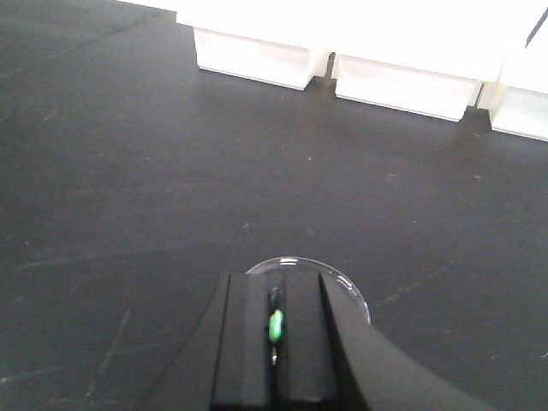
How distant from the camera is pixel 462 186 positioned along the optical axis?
0.341 metres

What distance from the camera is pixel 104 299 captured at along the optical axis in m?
0.221

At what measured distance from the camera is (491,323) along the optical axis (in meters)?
0.232

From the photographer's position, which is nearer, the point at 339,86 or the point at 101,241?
the point at 101,241

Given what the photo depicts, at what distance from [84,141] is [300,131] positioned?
0.607ft

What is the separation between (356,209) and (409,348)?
0.112 m

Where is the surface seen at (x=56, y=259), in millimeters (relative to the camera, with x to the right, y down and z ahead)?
(-122, 39, 240)

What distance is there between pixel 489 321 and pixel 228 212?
0.552ft

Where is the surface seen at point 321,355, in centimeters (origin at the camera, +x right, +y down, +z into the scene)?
(1.0, 3.4, 8.7)

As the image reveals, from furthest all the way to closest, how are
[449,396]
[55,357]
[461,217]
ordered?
1. [461,217]
2. [55,357]
3. [449,396]

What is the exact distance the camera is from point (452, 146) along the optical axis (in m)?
0.392

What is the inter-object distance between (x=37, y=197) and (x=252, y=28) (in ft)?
0.846

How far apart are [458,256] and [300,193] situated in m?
0.114

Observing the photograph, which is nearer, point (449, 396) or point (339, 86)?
point (449, 396)

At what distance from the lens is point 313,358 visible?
86 mm

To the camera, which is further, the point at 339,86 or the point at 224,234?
the point at 339,86

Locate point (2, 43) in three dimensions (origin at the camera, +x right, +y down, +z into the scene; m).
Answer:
(-0.323, -0.176, 0.506)

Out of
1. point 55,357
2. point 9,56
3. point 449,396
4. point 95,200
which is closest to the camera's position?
point 449,396

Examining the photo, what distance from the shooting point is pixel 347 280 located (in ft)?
0.806

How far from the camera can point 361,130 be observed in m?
0.403

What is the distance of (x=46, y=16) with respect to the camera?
1.988ft

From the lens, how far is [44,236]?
0.254 m

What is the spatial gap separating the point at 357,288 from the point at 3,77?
40.9 cm
